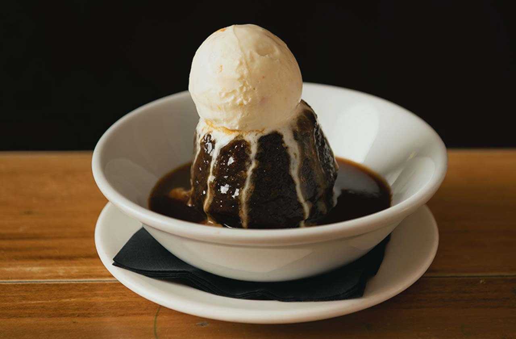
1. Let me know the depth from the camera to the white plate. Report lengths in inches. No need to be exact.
approx. 16 inches
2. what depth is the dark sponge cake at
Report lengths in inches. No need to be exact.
approx. 18 inches
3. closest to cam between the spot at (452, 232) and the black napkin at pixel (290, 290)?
the black napkin at pixel (290, 290)
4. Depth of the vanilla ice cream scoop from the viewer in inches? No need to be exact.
approx. 17 inches
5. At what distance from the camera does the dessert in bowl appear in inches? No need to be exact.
approx. 18 inches
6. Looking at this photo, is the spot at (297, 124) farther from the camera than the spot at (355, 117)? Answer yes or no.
no
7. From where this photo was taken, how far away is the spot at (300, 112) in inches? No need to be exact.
approx. 19 inches
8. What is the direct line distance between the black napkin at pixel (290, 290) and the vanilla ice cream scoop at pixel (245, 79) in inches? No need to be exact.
approx. 4 inches
